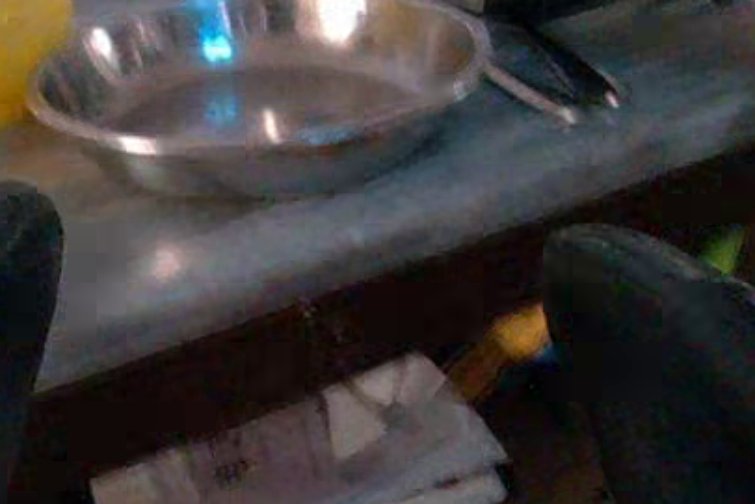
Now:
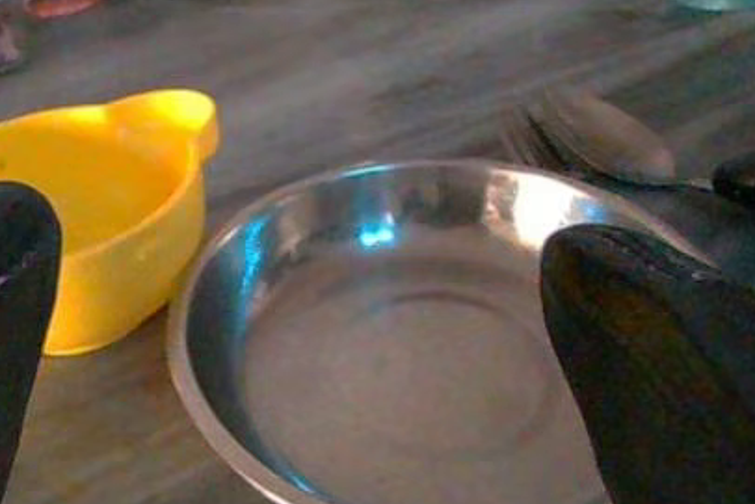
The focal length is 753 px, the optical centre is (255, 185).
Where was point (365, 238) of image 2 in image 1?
[207, 47]
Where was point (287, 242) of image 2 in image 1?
[141, 44]
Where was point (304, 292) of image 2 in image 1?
[156, 82]
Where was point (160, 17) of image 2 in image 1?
out of view
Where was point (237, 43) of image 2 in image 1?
out of view
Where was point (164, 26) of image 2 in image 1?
out of view
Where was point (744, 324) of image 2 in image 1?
on the gripper
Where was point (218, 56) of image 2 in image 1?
out of view
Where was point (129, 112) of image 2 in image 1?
out of view
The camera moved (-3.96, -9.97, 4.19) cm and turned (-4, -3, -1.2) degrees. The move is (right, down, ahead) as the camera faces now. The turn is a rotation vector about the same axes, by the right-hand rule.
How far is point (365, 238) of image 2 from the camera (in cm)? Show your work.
Match in image 1: (207, 47)
Lens distortion: small
Corrected for the turn = (207, 47) rotated by (4, 3, 1.2) degrees = (250, -8)
Shift in y = -8 - 238 = -246 px
Pixels from centre = -8 - 185 = -193 px
Depth = (focal length · move down - pixels from centre · move ahead) / shift = (753 · (-9.97) - (-193) · 4.19) / (-246) = (-7507.41 - (-808.67)) / (-246) = -6698.74 / (-246) = 27.2 cm
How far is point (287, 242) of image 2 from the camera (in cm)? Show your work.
Match in image 1: (141, 44)
Lens distortion: small
Corrected for the turn = (141, 44) rotated by (4, 3, 1.2) degrees = (183, -12)
Shift in y = -12 - 242 = -254 px
Pixels from centre = -12 - 185 = -197 px
Depth = (focal length · move down - pixels from centre · move ahead) / shift = (753 · (-9.97) - (-197) · 4.19) / (-254) = (-7507.41 - (-825.43)) / (-254) = -6681.98 / (-254) = 26.3 cm
